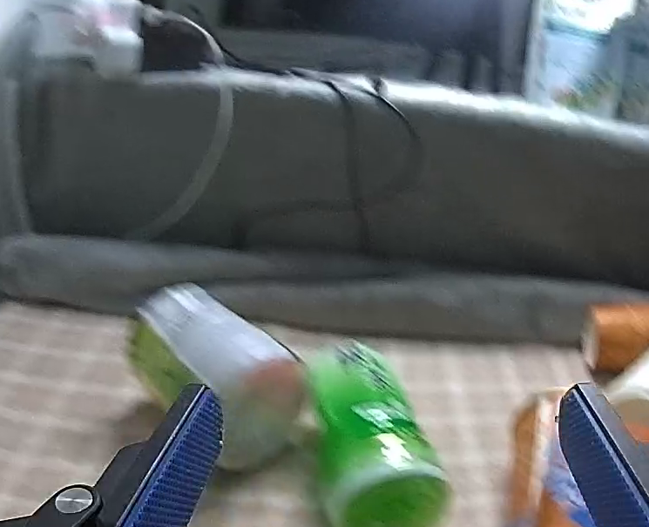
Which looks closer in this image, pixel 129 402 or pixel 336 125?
pixel 129 402

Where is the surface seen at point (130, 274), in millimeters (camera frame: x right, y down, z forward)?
(-165, 10, 434)

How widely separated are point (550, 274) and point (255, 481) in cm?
32.8

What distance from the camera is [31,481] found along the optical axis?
26.7 centimetres

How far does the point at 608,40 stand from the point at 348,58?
72.1cm

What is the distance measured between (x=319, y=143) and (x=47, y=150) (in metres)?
0.254

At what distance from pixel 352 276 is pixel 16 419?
0.954ft

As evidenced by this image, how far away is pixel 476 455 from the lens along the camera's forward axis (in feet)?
1.075

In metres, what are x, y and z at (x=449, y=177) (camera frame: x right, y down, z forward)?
(0.104, -0.072, 0.437)

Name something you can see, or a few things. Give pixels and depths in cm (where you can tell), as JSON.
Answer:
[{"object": "white-green cup", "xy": [218, 374]}, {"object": "green cup", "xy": [377, 442], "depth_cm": 25.6}]

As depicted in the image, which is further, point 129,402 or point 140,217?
point 140,217

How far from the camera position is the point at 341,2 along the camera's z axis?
1.096 meters

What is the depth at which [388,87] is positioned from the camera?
1.417 feet

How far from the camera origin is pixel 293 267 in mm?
454

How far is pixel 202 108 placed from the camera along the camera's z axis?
0.423 metres

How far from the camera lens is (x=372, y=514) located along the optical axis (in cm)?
24.5

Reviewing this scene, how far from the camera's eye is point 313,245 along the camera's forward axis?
469 mm
